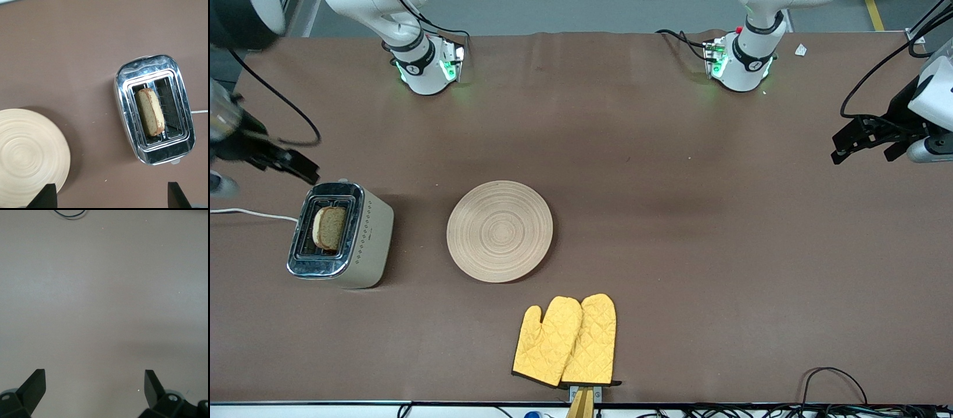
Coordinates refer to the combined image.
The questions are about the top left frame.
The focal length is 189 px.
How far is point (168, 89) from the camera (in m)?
0.431
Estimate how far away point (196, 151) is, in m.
0.628
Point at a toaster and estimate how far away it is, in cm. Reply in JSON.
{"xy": [131, 122], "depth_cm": 42.1}
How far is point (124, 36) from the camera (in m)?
0.570
